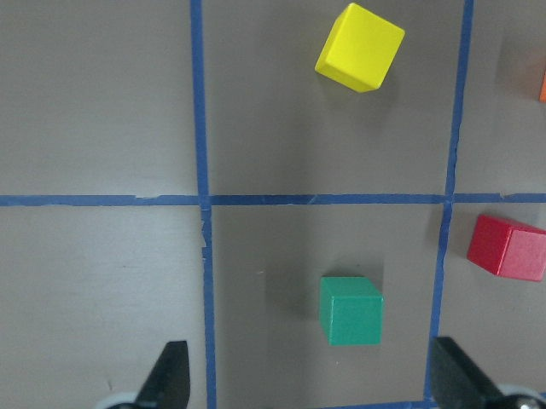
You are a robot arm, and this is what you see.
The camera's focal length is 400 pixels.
Q: What's the image-vertical offset of the yellow block at (x=363, y=43) from the gripper's line in the wrist camera? [centimetres]
A: 16.7 up
Q: Which is closer to the hand's fingertips, the red block at (x=507, y=247) or the green block at (x=351, y=302)?
A: green block
Q: Camera view: the yellow block at (x=363, y=43) left or right of the gripper?
A: right
Q: Checking: how far is the yellow block at (x=363, y=43) from my camera right now? [centimetres] Number only.
A: 31.0
